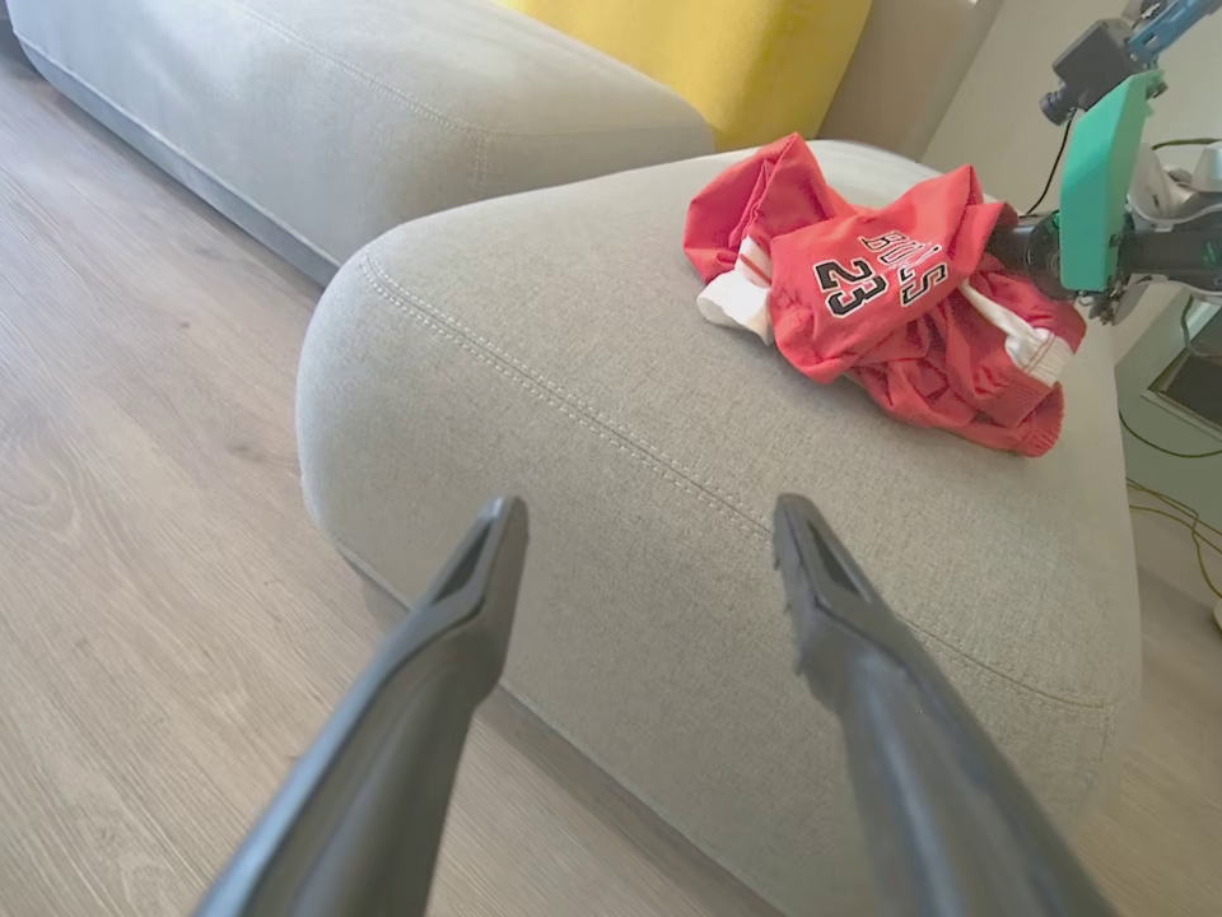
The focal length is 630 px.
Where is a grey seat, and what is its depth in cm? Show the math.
Pixel: (569, 381)
Opposite edges: (312, 320), (1135, 716)
Span in pixels = √((1135 − 312)² + (716 − 320)²) = 913 px
True span ≈ 51.1 cm
Depth = focal length × true span / span in pixels = 630 × 51.1 / 913 = 35.3 cm
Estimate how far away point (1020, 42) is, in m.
1.160
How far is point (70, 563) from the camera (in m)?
0.502
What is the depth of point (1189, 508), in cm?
117.7
